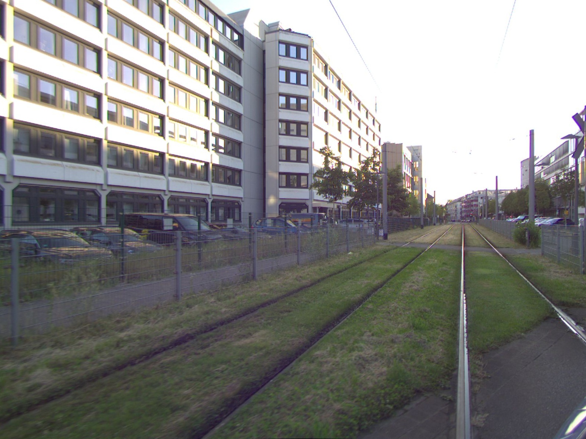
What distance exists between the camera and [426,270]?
9645 mm

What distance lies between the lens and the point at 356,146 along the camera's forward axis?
6427cm

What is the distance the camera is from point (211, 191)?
37.7 metres

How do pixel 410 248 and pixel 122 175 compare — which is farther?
pixel 122 175

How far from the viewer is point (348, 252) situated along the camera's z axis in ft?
49.0

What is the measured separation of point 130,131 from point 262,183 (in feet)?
67.2

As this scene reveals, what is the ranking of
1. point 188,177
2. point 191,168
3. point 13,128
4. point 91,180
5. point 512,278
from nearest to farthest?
point 512,278 → point 13,128 → point 91,180 → point 188,177 → point 191,168

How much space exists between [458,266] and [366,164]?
1001 inches

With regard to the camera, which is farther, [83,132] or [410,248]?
[83,132]

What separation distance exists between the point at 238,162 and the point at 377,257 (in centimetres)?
3144

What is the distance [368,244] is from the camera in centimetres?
1893

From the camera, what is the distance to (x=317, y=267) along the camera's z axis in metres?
10.3

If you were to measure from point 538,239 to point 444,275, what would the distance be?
1248 cm

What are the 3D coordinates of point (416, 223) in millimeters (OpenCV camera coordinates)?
(18195, 521, 52662)

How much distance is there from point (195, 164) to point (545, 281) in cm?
3287

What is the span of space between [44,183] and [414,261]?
2295cm

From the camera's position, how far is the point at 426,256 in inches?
509

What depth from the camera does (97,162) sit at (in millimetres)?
26620

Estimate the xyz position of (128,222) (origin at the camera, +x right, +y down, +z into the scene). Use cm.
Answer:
(-388, 8, 876)

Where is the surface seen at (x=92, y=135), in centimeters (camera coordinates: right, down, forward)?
(-1397, -566, 2582)

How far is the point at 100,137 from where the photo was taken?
26564 mm

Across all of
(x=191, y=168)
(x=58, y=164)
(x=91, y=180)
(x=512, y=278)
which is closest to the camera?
(x=512, y=278)
